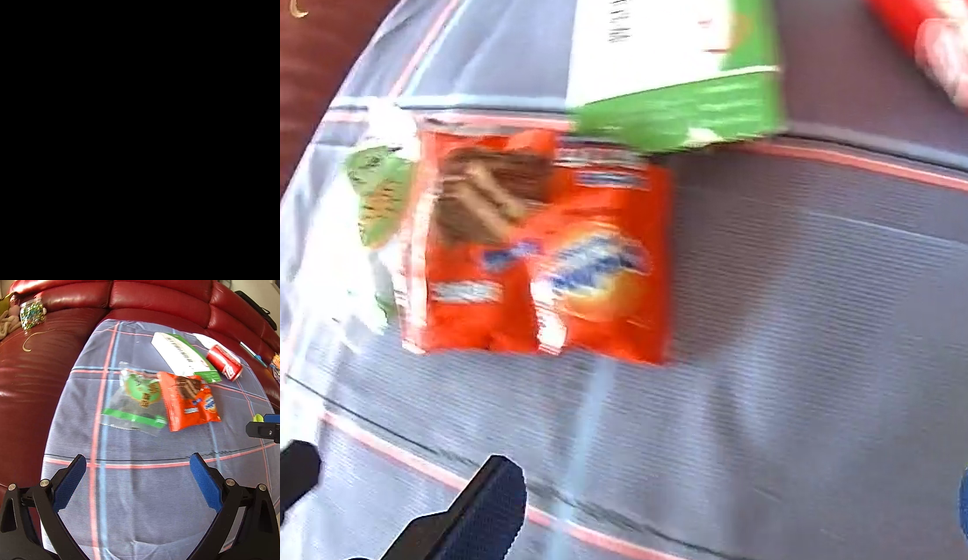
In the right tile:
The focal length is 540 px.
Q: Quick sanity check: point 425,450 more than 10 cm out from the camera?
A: Yes
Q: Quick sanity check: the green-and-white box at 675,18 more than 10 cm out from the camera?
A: Yes
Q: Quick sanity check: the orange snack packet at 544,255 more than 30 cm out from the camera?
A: No
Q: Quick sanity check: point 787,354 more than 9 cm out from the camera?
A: Yes
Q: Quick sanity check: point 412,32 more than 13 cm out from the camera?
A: Yes
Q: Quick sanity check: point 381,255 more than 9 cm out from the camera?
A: Yes
